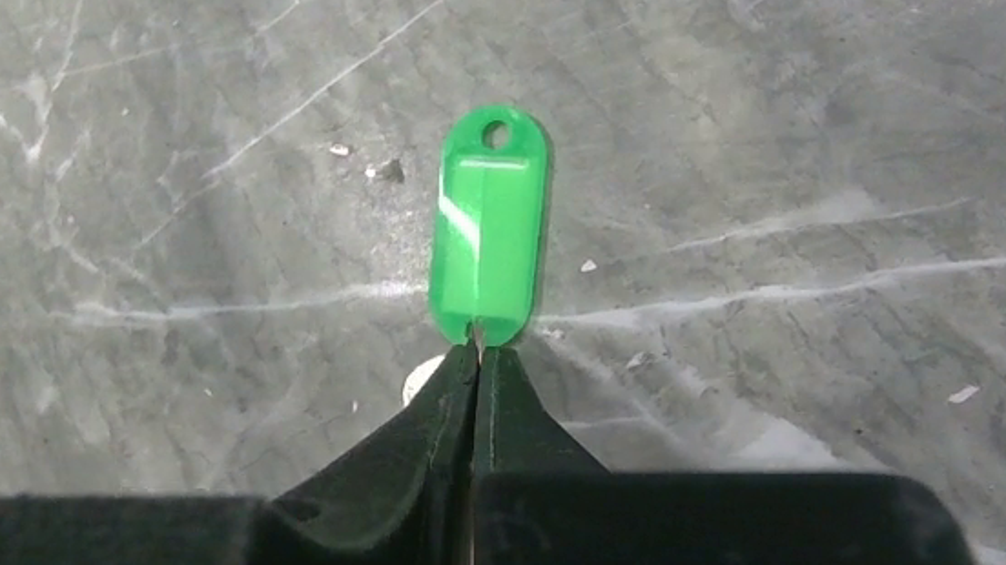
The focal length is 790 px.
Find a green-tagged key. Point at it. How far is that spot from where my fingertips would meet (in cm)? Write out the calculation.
Where the fingertips would meet: pixel (484, 365), depth ≈ 14.9 cm
Green-tagged key: pixel (492, 183), depth ≈ 15.7 cm
Forward = object depth - fingertip depth = 15.7 - 14.9 = 0.8 cm
Right of the fingertips ≈ 0.1 cm
Down from the fingertips ≈ -3.5 cm
Total distance = sqrt(forward^2 + right^2 + down^2) = sqrt(0.8^2 + 0.1^2 + (-3.5)^2) = 3.6 cm
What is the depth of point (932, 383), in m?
0.13
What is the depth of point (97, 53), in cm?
20.1
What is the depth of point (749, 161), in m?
0.14
